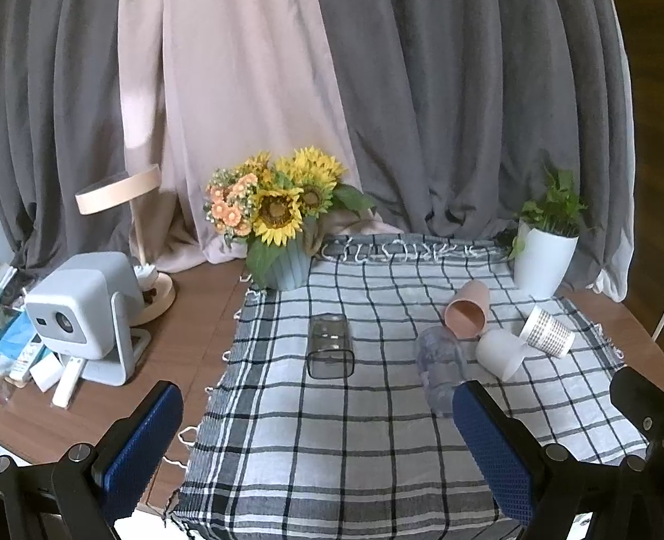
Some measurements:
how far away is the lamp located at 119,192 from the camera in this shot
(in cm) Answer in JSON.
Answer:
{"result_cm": 46.0}
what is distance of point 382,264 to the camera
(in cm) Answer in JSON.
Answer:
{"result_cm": 75.6}
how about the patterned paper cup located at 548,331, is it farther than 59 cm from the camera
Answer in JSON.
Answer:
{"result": false}
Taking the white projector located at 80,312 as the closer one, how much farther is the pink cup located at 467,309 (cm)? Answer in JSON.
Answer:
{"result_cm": 19.3}
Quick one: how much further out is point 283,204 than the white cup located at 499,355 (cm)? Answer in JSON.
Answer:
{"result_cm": 7.8}
